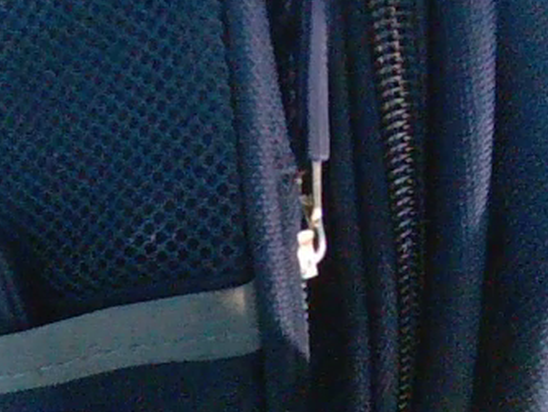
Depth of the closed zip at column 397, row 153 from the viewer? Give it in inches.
3.5 in or so.
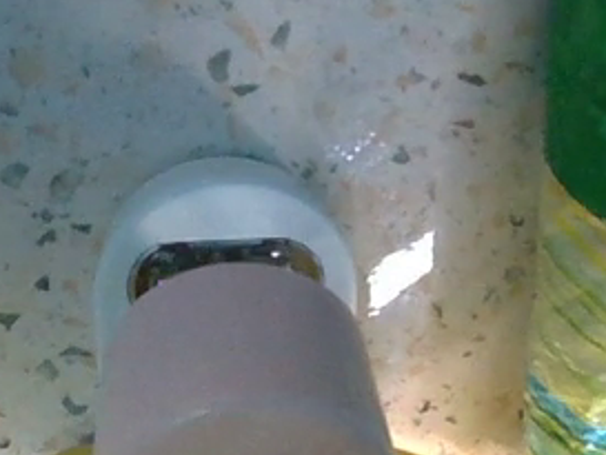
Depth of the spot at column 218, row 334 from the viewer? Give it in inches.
2.6 in or so.
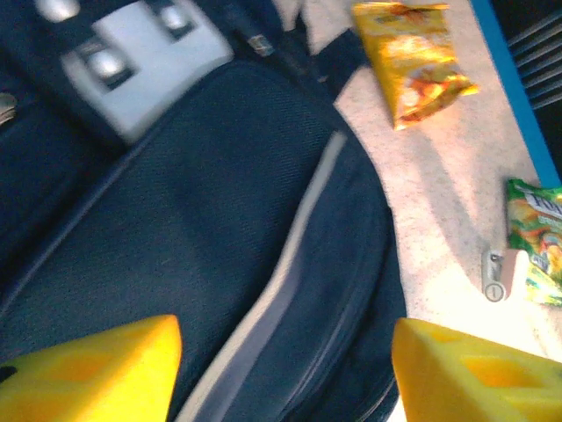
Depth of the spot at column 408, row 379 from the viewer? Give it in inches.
3.2 in or so.
